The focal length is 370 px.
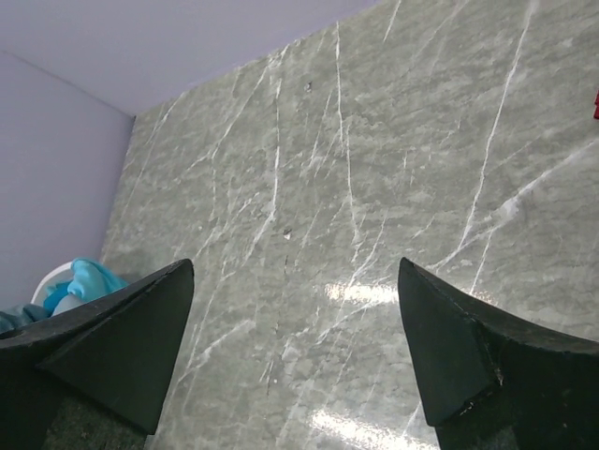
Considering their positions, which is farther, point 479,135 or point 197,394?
point 197,394

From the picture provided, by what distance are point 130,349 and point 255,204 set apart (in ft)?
1.284

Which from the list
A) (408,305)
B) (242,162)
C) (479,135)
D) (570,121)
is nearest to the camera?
(408,305)

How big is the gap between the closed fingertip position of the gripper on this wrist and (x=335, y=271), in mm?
234

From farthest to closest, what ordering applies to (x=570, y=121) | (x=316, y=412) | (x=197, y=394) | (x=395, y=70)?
(x=197, y=394), (x=395, y=70), (x=316, y=412), (x=570, y=121)

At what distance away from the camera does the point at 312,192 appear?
0.426 metres

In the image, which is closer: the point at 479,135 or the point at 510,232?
the point at 510,232

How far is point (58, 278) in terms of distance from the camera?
2.082 ft

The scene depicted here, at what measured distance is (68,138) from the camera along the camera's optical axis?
75.1cm

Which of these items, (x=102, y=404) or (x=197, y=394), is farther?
(x=197, y=394)

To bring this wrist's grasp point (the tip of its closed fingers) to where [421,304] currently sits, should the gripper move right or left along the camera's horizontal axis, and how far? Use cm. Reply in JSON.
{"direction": "right", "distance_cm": 4.2}

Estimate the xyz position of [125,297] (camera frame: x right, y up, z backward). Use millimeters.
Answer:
(-50, -21, -102)

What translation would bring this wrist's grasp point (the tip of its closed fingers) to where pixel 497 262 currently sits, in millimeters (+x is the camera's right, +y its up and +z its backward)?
(156, -12, -138)

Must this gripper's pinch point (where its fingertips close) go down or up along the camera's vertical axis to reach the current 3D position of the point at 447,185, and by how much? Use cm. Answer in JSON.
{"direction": "up", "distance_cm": 5.2}

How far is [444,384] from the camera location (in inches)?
3.84

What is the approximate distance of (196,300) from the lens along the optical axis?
0.507m

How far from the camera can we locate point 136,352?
0.330ft

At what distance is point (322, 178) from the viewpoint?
422 mm

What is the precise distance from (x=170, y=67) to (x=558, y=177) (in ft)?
1.970

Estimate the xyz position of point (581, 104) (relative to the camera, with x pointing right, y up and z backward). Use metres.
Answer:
(0.211, 0.091, -0.279)

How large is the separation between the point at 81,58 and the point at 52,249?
14.41 inches

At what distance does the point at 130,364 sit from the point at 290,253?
1.075ft

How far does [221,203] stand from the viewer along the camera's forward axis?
0.529 m

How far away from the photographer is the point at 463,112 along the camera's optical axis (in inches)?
13.28

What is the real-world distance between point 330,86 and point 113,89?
519 mm

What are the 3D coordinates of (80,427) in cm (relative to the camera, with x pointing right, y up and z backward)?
(-4.8, -4.3, -7.7)

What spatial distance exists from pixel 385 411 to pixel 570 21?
14.15 inches
